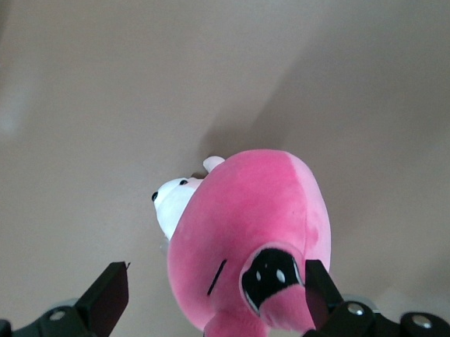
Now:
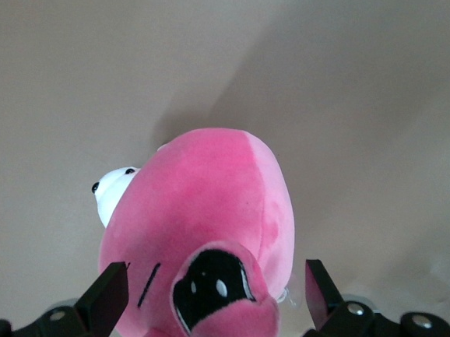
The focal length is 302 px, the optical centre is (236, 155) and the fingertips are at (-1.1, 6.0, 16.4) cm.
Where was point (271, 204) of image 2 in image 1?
[312, 213]
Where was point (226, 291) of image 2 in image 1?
[284, 278]
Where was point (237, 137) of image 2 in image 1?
[281, 158]
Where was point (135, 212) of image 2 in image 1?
[202, 219]
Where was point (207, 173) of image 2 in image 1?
[259, 188]
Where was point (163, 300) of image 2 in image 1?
[229, 288]
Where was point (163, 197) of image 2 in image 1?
[225, 208]
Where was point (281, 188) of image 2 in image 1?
[319, 200]
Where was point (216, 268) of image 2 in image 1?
[275, 262]
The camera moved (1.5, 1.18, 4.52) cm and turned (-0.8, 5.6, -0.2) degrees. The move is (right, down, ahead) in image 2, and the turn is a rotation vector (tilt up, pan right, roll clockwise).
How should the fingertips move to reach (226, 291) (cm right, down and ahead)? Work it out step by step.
Same point in image 1: (284, 278)
Lens distortion: small
With the camera's turn undone = (284, 278) rotated by (0.8, -5.6, 0.2) degrees = (254, 272)
Disparity in x = 254 - 226 = 28 px
Pixels from centre = 254 - 236 = 18 px
Depth = (focal length × move right - pixels from centre × move ahead) / disparity = (302 × 1.5 - 18 × 4.52) / 28 = (453 - 81.36) / 28 = 371.64 / 28 = 13.3 cm
Right of the camera = (x - centre x) × depth / focal length = (226 - 236) × 13.3 / 302 = -0.4 cm
Down from the camera = (y - centre y) × depth / focal length = (291 - 155) × 13.3 / 302 = 6.0 cm
Offset = (right, down, depth) - fingertips = (-0.4, 6.0, 13.3) - (-1.1, 6.0, 16.4) = (0.7, 0.0, -3.1) cm
Between the fingers? maybe
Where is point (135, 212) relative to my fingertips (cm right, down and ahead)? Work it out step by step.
Same point in image 1: (202, 219)
Lens distortion: small
With the camera's turn undone = (202, 219) rotated by (0.8, -5.6, 0.2) degrees = (172, 215)
Disparity in x = 172 - 135 = 37 px
Pixels from centre = 172 - 236 = -64 px
Depth = (focal length × move right - pixels from centre × move ahead) / disparity = (302 × 1.5 - (-64) × 4.52) / 37 = (453 - (-289.28)) / 37 = 742.28 / 37 = 20.1 cm
Right of the camera = (x - centre x) × depth / focal length = (135 - 236) × 20.1 / 302 = -6.7 cm
Down from the camera = (y - centre y) × depth / focal length = (212 - 155) × 20.1 / 302 = 3.8 cm
Offset = (right, down, depth) - fingertips = (-6.7, 3.8, 20.1) - (-1.1, 6.0, 16.4) = (-5.6, -2.2, 3.7) cm
Between the fingers? no
